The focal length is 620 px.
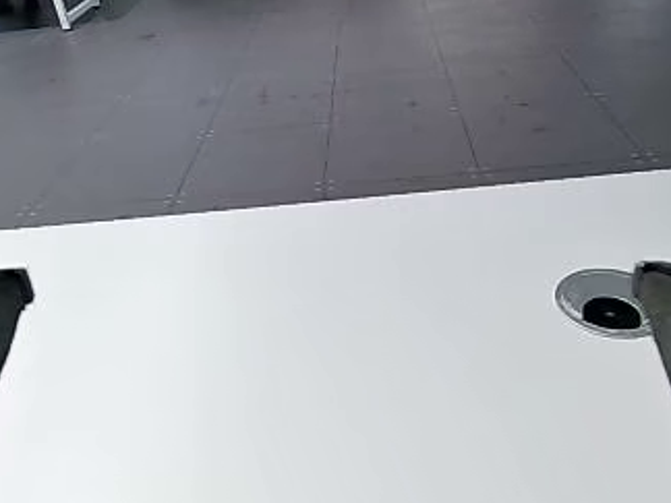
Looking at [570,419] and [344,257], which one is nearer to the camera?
[570,419]

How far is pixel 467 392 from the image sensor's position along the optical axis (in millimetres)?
348

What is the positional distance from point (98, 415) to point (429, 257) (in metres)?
0.245

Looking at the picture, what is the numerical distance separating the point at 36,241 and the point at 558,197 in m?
0.447

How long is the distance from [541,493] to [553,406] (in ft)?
0.184

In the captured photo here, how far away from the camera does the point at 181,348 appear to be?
42.1 centimetres

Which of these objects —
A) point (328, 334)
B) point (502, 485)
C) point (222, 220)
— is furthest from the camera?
point (222, 220)

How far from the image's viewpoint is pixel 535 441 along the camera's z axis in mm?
312

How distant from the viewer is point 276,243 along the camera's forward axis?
51.2cm

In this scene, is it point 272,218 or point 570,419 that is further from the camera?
point 272,218

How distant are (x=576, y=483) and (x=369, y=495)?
100 millimetres

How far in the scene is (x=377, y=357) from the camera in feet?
1.265

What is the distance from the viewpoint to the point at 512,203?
505mm

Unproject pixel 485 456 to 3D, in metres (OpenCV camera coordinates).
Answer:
(0.076, 0.104, 0.310)

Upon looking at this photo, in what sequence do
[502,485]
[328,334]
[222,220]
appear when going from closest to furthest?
[502,485], [328,334], [222,220]

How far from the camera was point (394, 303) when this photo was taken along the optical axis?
0.425 m

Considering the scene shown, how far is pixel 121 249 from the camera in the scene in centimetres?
53.5

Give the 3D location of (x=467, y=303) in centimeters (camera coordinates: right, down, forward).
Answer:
(8.8, 3.5, 41.3)

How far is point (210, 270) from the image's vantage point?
490 mm

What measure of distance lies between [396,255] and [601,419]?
7.86 inches

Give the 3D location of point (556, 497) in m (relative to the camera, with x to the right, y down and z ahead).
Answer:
(0.103, 0.116, 0.284)

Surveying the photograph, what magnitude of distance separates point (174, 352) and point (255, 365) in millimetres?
59
